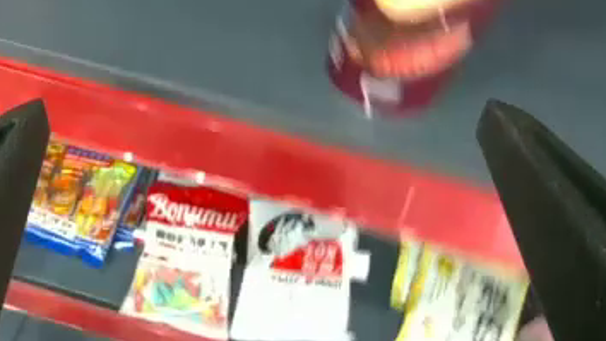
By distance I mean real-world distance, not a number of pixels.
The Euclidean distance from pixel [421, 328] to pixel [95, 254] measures 38.8 centimeters.
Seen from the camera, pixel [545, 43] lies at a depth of 37.9 centimeters.
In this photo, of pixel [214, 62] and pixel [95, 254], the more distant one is pixel [95, 254].
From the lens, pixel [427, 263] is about 72.3 centimeters away.
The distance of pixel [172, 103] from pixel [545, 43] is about 24.2 centimeters.
